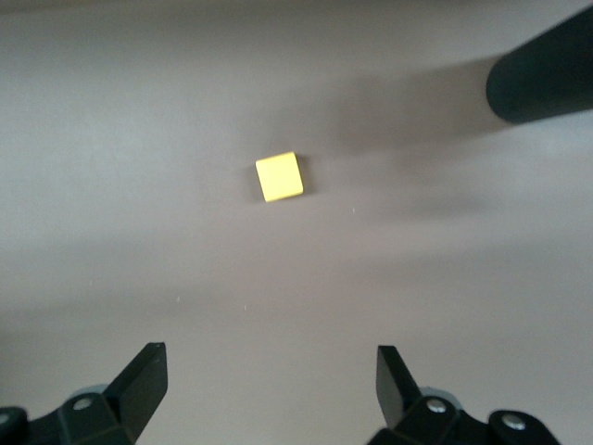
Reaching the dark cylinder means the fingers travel 256 mm to the right, 179 mm up and 209 mm forward.
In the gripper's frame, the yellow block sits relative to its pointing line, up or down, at 88 mm up.
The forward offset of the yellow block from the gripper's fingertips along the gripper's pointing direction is 291 mm.
